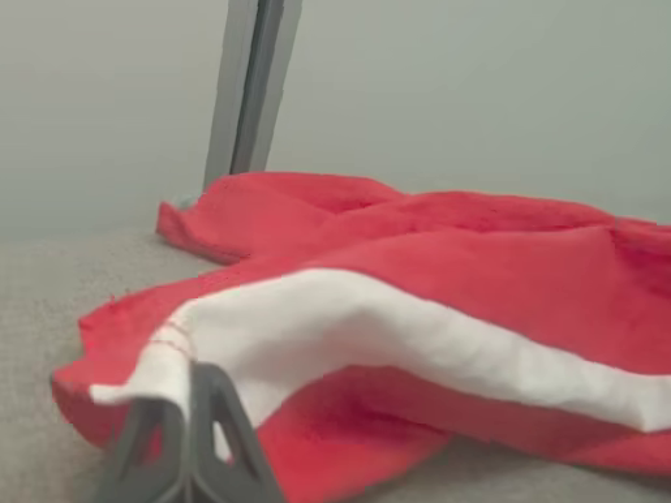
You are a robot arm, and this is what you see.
depth of the spot at (153, 34)
The camera is 52.4 cm from the spot at (153, 34).
Judging by depth only, is the spot at (566, 465) nearer to the viewer than the spot at (99, 11)?
Yes
I want to know how far the spot at (99, 11) is from the spot at (196, 97).
Looks like 11.3 cm.
